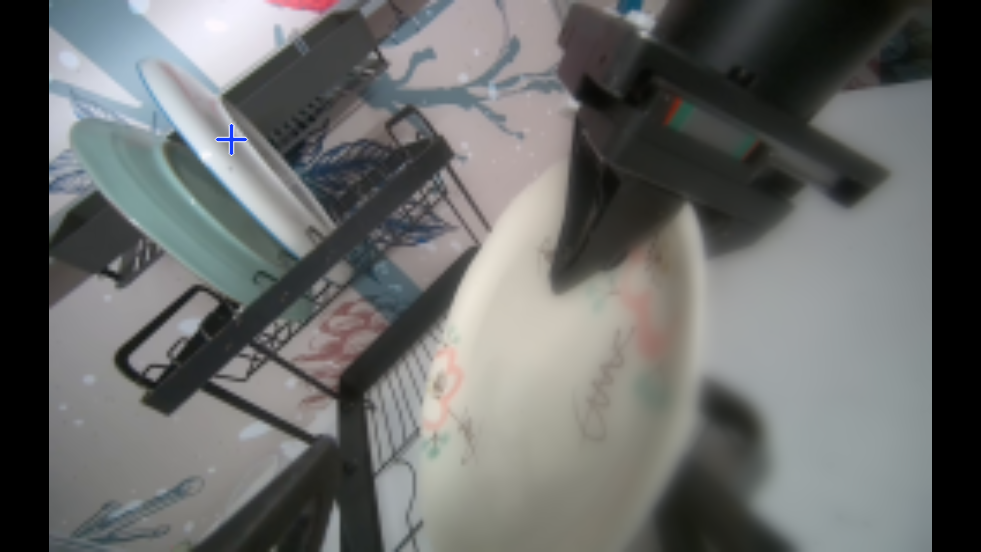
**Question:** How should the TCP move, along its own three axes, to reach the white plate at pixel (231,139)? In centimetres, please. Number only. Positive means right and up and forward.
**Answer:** [-16.6, 6.8, 15.7]

